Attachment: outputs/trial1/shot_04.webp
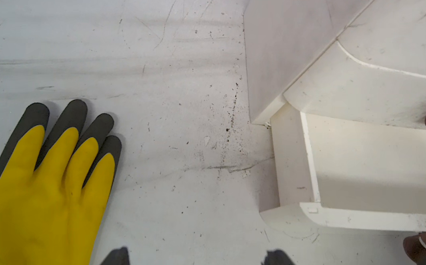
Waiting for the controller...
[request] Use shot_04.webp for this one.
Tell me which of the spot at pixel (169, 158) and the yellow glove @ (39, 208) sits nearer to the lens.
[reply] the yellow glove @ (39, 208)
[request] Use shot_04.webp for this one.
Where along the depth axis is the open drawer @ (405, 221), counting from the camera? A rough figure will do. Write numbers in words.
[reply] ten inches
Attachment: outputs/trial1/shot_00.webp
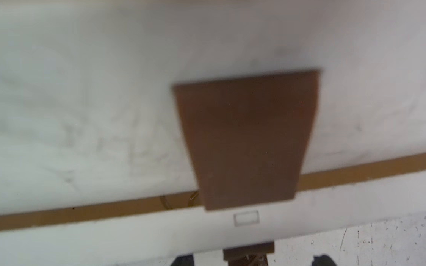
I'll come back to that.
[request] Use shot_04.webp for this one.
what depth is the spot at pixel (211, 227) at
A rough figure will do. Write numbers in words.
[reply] eleven inches
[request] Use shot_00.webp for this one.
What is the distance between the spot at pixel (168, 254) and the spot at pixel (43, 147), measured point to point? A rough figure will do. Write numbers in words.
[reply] two inches
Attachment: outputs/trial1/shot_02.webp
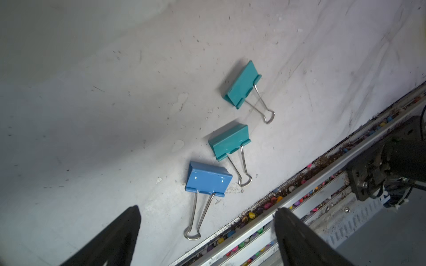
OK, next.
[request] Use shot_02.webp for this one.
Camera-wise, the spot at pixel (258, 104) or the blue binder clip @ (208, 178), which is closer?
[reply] the blue binder clip @ (208, 178)
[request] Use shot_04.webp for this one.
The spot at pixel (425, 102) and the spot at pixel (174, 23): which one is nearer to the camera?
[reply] the spot at pixel (425, 102)
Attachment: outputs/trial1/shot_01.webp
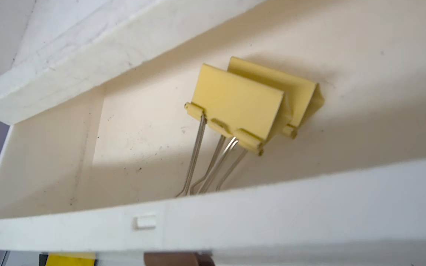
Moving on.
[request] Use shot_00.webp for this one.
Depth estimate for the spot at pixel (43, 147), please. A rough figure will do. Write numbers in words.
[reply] three inches
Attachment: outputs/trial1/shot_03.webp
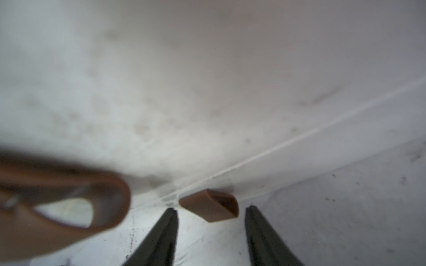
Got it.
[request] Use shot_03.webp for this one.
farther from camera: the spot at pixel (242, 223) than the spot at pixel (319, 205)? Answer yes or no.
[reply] yes
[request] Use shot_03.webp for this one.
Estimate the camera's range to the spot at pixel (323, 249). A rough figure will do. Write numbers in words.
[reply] three inches
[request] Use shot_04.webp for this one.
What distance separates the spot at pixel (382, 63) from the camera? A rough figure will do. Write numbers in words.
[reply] seven inches
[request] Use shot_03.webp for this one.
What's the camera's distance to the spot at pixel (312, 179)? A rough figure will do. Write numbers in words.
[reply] four inches
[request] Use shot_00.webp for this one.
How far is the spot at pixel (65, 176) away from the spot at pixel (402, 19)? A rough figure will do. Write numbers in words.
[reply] four inches
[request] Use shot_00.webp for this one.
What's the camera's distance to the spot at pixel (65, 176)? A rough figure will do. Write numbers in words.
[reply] three inches
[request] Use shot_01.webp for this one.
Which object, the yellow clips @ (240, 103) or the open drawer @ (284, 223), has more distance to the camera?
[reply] the yellow clips
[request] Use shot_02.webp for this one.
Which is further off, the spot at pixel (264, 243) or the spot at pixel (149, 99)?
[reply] the spot at pixel (264, 243)
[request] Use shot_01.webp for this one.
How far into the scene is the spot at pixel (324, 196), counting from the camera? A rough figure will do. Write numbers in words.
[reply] two inches
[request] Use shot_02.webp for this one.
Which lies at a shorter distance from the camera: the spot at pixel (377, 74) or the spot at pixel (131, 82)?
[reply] the spot at pixel (131, 82)
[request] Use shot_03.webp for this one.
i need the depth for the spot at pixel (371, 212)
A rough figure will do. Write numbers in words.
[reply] three inches
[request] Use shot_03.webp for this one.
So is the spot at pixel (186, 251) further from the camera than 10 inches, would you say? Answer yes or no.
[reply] no
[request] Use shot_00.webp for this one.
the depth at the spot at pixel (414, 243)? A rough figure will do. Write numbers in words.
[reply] eight inches
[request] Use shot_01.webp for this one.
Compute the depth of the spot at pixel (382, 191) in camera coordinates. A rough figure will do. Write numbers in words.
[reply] two inches
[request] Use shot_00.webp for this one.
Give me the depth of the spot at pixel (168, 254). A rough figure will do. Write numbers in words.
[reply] four inches
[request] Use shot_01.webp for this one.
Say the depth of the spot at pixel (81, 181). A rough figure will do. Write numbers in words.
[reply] six inches
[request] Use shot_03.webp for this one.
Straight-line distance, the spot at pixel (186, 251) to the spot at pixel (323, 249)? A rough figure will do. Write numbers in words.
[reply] four inches
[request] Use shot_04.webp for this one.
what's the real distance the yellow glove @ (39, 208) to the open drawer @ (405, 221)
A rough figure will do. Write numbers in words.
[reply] twelve inches
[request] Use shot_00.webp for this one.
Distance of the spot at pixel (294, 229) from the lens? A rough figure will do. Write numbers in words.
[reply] four inches
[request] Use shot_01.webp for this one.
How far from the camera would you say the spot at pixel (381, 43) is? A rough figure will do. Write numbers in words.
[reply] four inches
